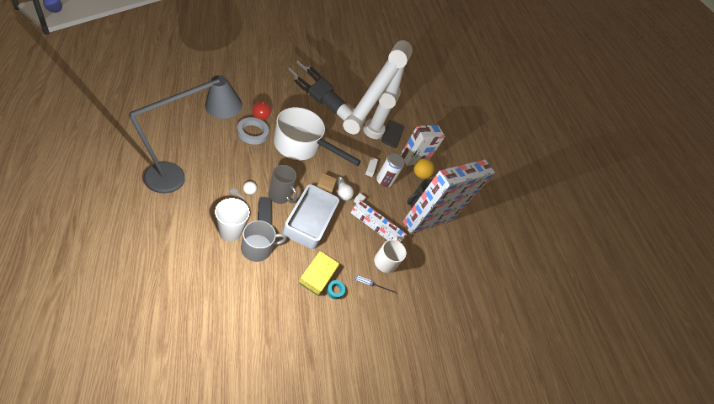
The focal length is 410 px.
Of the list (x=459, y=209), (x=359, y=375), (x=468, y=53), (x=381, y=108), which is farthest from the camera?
(x=468, y=53)

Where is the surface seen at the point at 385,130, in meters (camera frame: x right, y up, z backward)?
(0.113, 0.289, -1.639)

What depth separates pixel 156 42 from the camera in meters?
1.579

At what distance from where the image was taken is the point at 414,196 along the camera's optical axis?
1.416 meters

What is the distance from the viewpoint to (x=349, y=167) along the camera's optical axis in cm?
151.0

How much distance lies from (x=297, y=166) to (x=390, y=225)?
1.269ft

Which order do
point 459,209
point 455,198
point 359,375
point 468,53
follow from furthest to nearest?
point 468,53
point 459,209
point 455,198
point 359,375

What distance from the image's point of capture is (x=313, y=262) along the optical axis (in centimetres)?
120.1

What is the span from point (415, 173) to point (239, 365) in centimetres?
91.7

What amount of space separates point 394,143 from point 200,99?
749 millimetres

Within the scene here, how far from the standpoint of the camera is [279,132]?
4.566ft

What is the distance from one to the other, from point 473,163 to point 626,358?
2.828 feet

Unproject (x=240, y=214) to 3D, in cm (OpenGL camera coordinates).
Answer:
(-34.1, -3.6, -119.4)

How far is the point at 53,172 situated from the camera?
115.9 cm

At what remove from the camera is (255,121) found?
147.0cm

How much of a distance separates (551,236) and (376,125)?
32.28 inches

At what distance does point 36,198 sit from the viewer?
1.104m

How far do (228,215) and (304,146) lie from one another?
361mm

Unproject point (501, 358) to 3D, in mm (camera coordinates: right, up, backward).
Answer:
(441, -480, -1247)

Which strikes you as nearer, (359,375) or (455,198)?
(359,375)

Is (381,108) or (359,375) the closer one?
(359,375)

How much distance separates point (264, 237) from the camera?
1236 millimetres
